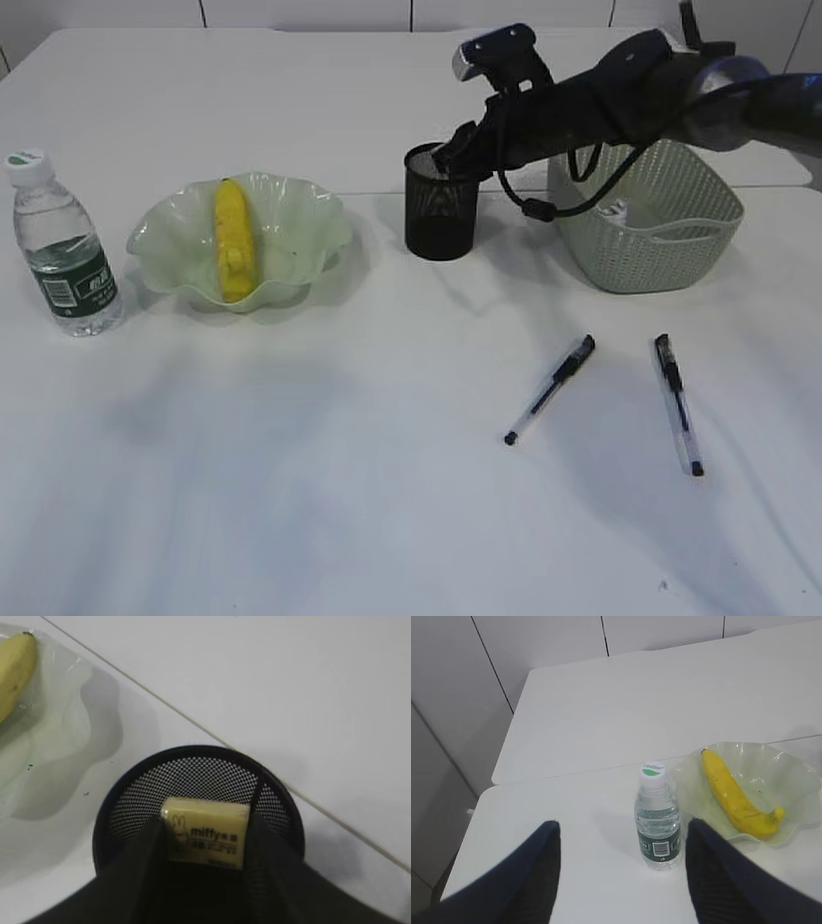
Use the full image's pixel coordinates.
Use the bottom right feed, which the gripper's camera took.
So is the bottle at pixel 658,818 left of the fingers, or right of them?
Right.
Would moving the gripper 500 mm in its pointing direction leave it still before the bottle at pixel 658,818? (Y/N)
N.
